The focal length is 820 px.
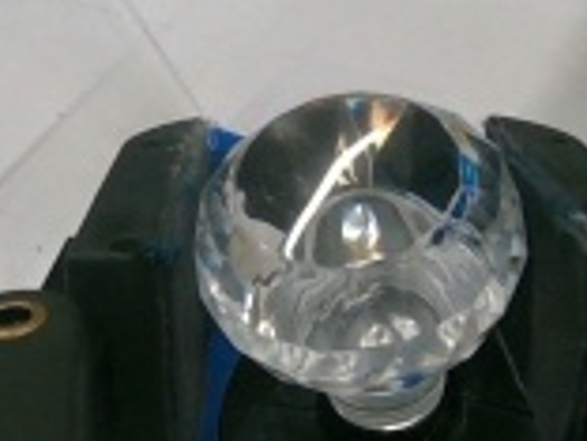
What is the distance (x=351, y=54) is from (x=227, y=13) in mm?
68

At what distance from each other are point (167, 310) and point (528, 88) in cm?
26.9

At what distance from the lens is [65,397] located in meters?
0.067

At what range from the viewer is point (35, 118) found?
26.7 cm

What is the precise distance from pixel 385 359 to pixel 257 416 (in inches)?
1.39

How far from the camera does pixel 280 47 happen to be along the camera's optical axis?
14.16 inches

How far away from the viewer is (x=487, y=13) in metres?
0.356

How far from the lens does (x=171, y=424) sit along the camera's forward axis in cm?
8.6

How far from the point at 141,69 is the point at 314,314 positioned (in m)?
0.225

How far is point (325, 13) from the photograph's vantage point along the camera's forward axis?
371 mm

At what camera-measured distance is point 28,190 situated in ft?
1.058

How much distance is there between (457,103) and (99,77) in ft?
0.448

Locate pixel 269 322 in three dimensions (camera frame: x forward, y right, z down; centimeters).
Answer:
(8.8, -0.3, 1.1)

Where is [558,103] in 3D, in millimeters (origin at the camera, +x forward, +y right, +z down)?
(314, 102, -45)

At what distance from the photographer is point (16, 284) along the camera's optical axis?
0.291 m

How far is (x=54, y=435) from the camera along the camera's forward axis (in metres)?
0.063

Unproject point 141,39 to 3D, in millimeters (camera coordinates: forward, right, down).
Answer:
(290, -54, -64)

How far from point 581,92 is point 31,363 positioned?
0.939 ft
